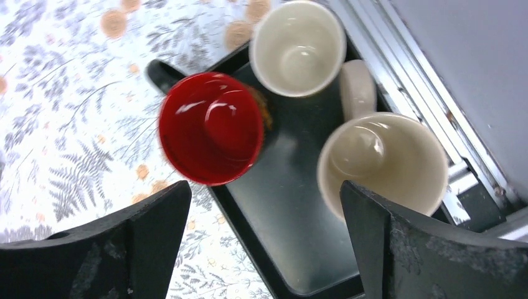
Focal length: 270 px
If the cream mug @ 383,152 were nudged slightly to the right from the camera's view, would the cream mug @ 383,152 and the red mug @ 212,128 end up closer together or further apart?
further apart

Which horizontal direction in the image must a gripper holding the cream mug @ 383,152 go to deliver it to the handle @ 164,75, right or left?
left

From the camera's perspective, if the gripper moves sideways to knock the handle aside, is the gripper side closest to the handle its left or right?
left

